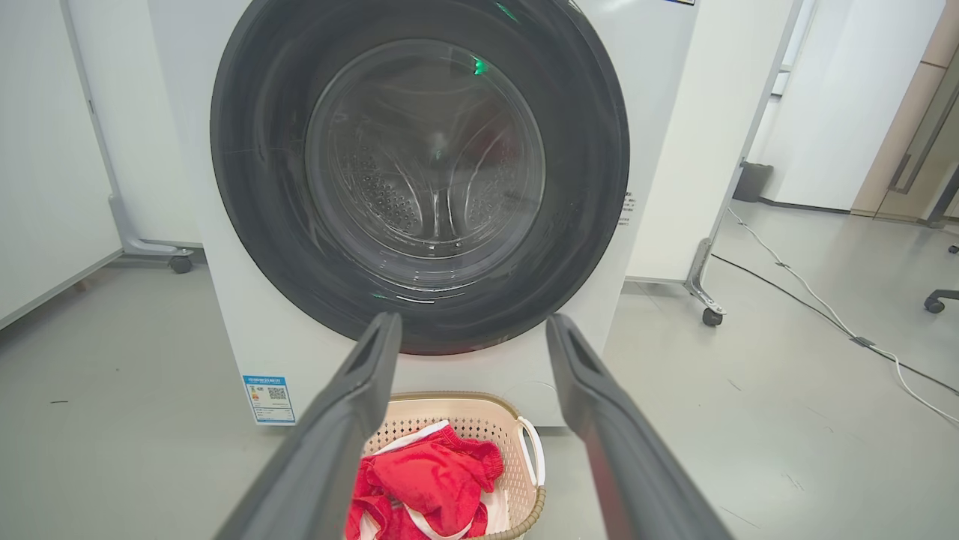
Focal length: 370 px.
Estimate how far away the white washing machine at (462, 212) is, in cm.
44.2
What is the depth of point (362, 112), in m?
0.41
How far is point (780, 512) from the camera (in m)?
0.59
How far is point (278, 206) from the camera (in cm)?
41.9
